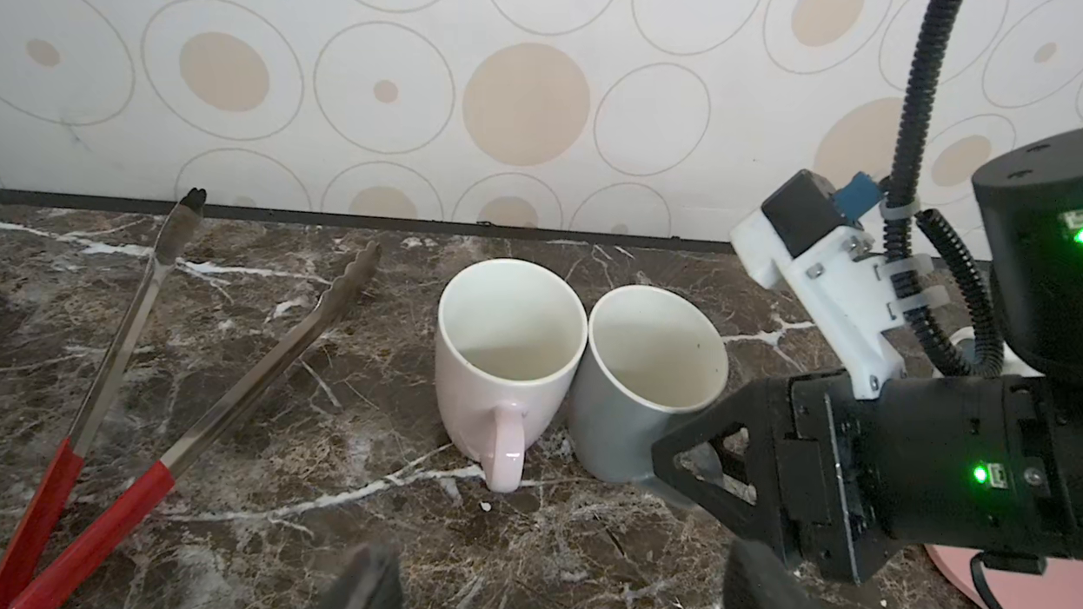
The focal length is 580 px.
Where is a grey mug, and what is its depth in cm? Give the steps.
Location: (637, 429)
Opposite edges: (625, 483), (671, 293)
Apparent size = sqrt((671 - 625)^2 + (483 - 293)^2) = 195 px
True size ≈ 11.0 cm
Distance from the camera = focal length * true size / apparent size = 580 * 11.0 / 195 = 32.7 cm
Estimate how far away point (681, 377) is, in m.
0.348
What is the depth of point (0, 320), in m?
0.359
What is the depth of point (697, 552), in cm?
35.3
